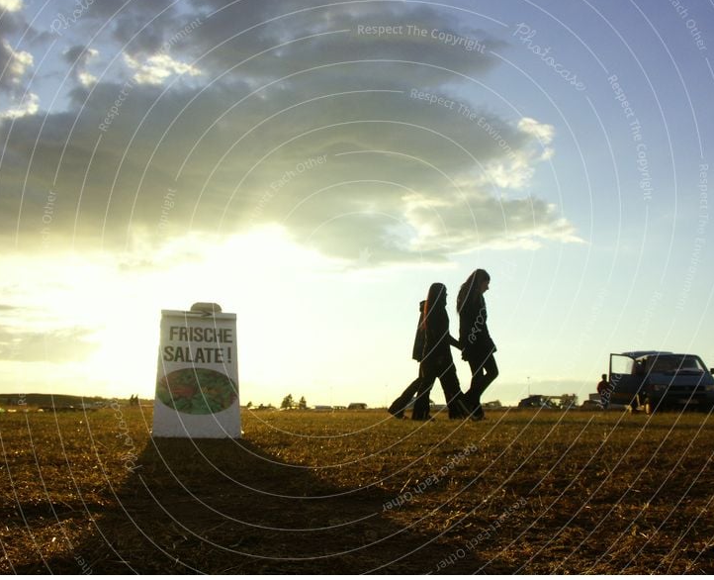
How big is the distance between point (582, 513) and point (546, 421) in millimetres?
10359

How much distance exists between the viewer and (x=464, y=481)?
304 inches

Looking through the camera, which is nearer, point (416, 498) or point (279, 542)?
point (279, 542)

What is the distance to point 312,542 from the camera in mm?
5443

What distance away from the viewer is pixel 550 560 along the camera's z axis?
4.99 metres

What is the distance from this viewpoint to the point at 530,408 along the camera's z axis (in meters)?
25.5

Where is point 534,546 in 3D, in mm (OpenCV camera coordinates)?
(1197, 1731, 5306)

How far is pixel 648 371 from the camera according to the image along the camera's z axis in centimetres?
2279

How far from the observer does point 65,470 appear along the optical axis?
28.1 feet

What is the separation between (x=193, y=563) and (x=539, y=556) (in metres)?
2.20

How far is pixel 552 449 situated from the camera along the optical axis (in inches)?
393

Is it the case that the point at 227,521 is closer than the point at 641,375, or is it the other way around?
the point at 227,521

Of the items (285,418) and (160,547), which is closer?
(160,547)

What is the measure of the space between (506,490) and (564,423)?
8.81 m

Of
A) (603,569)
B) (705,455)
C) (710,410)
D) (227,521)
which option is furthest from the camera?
(710,410)

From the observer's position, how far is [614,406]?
27620 mm

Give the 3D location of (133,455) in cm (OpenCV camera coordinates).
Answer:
(-286, 212, 1009)

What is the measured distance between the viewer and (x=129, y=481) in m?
7.89

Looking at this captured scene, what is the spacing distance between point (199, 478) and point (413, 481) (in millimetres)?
2282

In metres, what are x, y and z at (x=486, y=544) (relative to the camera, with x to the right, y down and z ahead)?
(0.88, 1.74, 5.39)

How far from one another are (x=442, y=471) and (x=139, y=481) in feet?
10.2

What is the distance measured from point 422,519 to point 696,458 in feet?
15.2

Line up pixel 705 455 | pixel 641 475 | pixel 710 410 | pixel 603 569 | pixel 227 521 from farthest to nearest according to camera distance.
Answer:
pixel 710 410 → pixel 705 455 → pixel 641 475 → pixel 227 521 → pixel 603 569
